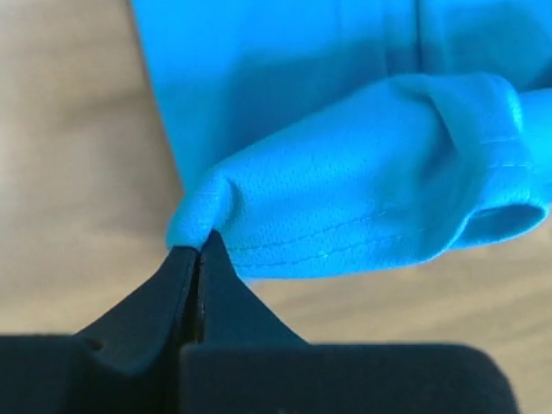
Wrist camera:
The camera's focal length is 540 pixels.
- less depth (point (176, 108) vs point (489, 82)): point (489, 82)
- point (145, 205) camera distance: 231 millimetres
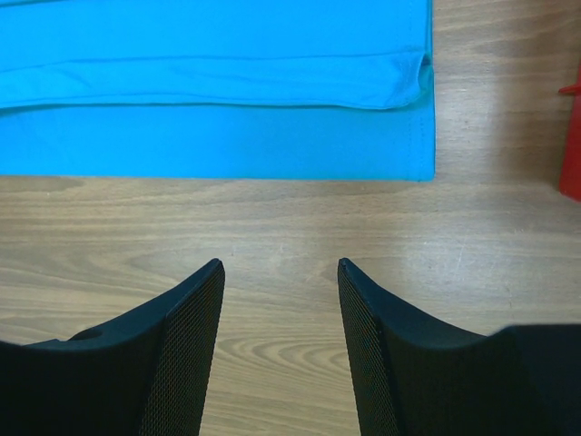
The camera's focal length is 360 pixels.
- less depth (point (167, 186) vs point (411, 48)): point (411, 48)
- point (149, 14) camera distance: 236 millimetres
